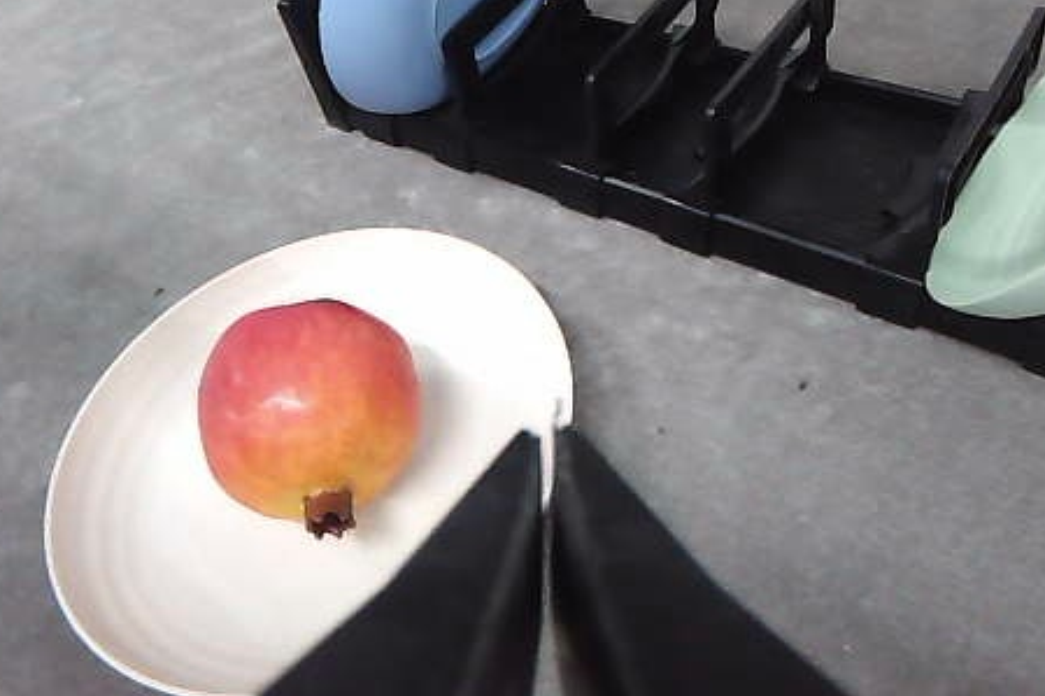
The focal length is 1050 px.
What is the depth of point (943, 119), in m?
0.469
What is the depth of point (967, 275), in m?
0.367
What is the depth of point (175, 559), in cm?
38.4
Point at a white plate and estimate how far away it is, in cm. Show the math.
Position in the image: (201, 597)
Endpoints: (64, 606), (525, 279)
Apparent span = √((525 − 64)² + (606 − 279)²) = 565 px
Physical span ≈ 20.1 cm
Depth = focal length × physical span / apparent span = 1050 × 20.1 / 565 = 37.4 cm
